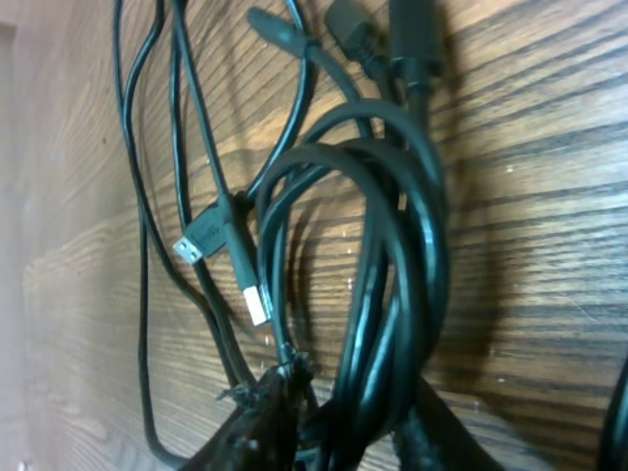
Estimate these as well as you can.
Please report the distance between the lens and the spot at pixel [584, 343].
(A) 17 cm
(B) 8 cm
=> B
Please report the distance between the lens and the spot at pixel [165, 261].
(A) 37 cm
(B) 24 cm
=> B
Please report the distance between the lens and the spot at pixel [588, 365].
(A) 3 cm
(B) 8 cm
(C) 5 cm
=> B
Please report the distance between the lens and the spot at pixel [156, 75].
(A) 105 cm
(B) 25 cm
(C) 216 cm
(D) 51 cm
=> B
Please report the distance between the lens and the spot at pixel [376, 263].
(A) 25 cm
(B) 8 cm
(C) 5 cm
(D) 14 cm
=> B
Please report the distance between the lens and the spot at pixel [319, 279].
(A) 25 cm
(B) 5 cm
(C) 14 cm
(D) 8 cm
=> C
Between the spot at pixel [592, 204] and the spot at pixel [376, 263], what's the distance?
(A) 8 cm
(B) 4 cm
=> B
